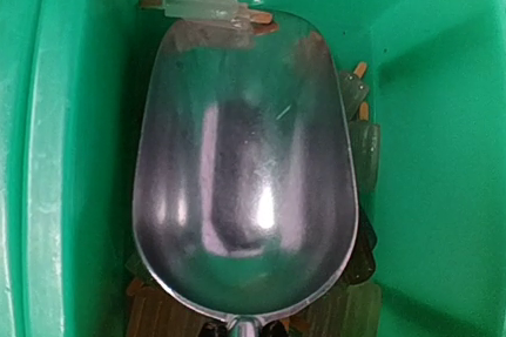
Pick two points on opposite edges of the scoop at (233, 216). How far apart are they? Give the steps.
Actual span ≈ 6.0 cm
Endpoints: (133, 225), (356, 206)
Apparent span = sqrt((356 - 133)^2 + (225 - 206)^2) = 224 px
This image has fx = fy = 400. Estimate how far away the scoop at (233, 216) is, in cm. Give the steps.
Distance from the camera = focal length * actual span / apparent span = 400 * 6.0 / 224 = 10.7 cm
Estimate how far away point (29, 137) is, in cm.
6.8
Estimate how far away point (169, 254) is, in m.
0.098
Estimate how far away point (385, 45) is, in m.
0.149
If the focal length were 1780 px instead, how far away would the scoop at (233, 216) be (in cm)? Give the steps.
Distance from the camera = focal length * actual span / apparent span = 1780 * 6.0 / 224 = 47.7 cm
